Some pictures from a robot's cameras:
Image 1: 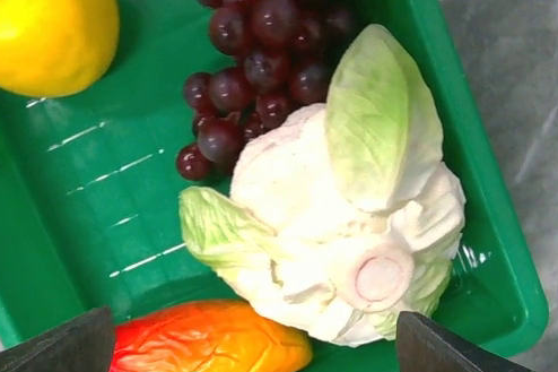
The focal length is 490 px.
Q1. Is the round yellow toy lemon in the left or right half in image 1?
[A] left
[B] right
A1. [A]

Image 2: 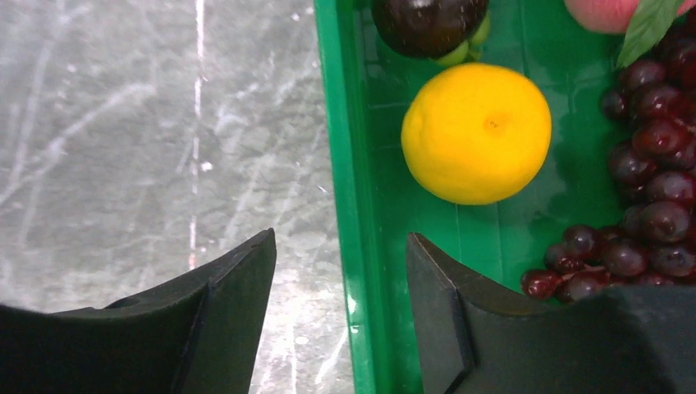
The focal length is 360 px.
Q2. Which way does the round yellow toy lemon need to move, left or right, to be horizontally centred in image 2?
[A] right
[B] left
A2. [B]

